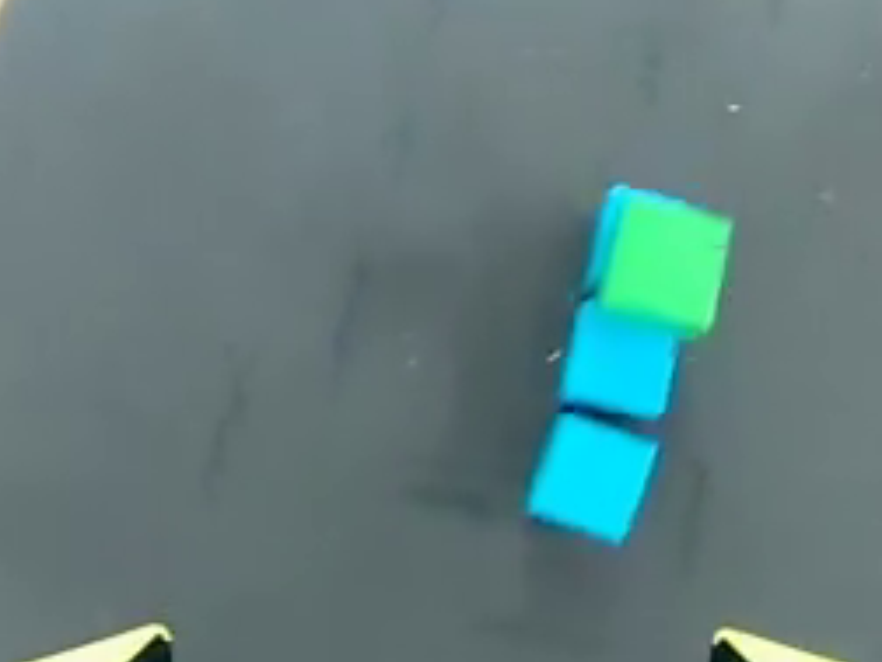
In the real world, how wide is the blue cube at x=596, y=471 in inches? 1.3
